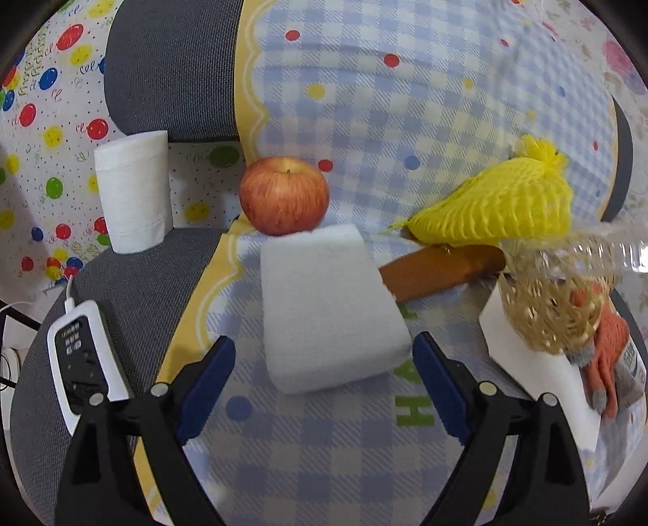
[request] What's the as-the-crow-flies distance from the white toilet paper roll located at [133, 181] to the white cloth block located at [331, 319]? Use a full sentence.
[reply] The distance of the white toilet paper roll located at [133, 181] from the white cloth block located at [331, 319] is about 19.1 centimeters.
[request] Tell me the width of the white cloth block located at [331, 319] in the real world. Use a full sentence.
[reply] The white cloth block located at [331, 319] is roughly 6.9 centimeters across.
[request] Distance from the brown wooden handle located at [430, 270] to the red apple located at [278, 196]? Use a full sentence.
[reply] Going straight from the red apple located at [278, 196] to the brown wooden handle located at [430, 270] covers 13.1 centimeters.
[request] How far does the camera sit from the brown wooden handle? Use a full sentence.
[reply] The estimated depth of the brown wooden handle from the camera is 17.5 centimeters.
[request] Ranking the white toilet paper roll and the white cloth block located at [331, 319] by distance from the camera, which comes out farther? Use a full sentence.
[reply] Measured from the camera, the farther of the white toilet paper roll and the white cloth block located at [331, 319] is the white toilet paper roll.
